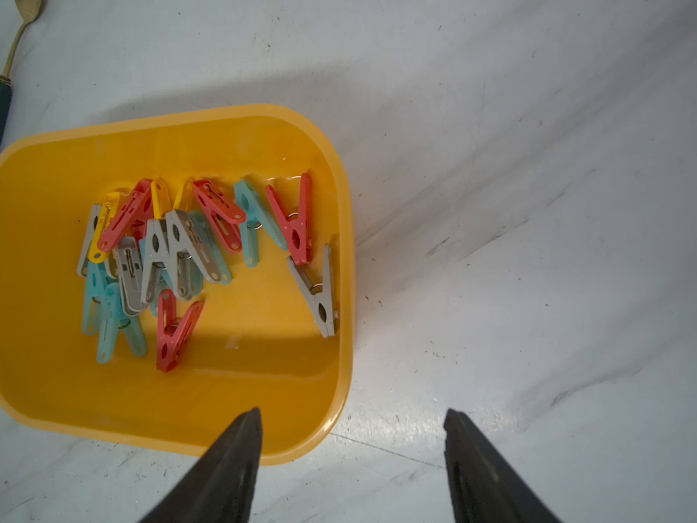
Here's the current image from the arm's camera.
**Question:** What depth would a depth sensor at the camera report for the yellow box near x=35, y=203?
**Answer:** 20.7 cm

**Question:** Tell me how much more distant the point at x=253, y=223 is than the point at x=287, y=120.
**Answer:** 6.7 cm

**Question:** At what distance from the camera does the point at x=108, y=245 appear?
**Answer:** 21.1 cm

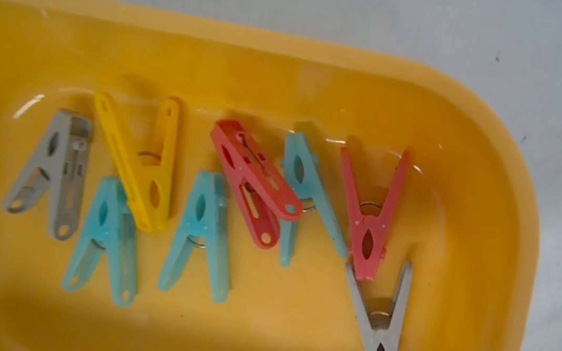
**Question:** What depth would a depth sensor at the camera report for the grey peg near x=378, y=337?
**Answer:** 14.7 cm

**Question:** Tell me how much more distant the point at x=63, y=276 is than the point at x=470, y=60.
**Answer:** 4.7 cm

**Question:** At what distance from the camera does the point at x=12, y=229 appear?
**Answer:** 20.8 cm

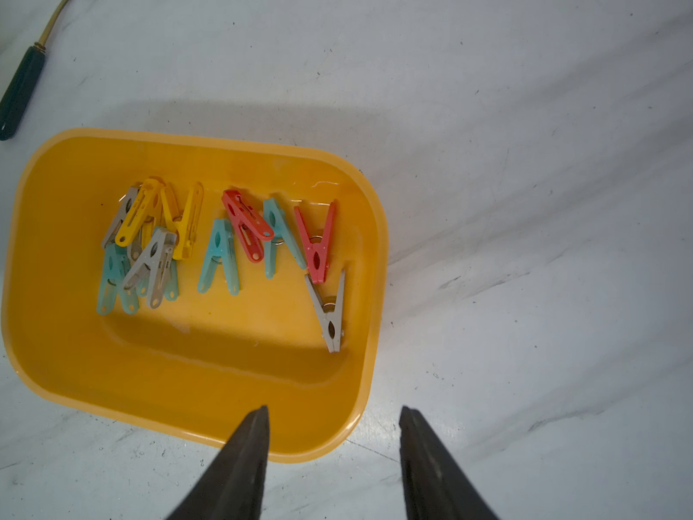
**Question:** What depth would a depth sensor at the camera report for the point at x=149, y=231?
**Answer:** 22.2 cm

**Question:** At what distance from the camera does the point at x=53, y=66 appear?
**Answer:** 25.8 cm

